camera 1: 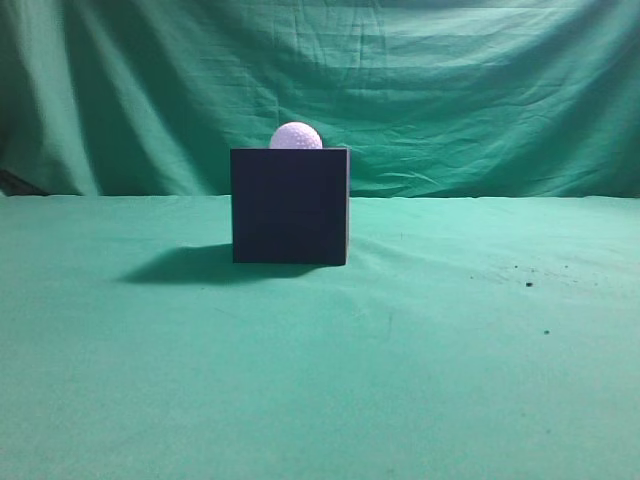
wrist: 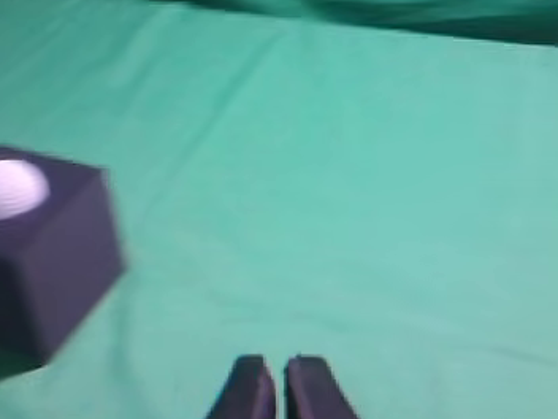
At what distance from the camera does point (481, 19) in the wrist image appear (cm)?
73.9
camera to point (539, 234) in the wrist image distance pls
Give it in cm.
50.2
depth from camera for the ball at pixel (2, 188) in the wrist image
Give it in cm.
41.4
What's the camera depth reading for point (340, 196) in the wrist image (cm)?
54.7
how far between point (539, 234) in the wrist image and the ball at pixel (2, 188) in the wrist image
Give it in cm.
32.7
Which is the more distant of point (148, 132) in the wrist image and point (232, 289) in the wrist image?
point (148, 132) in the wrist image
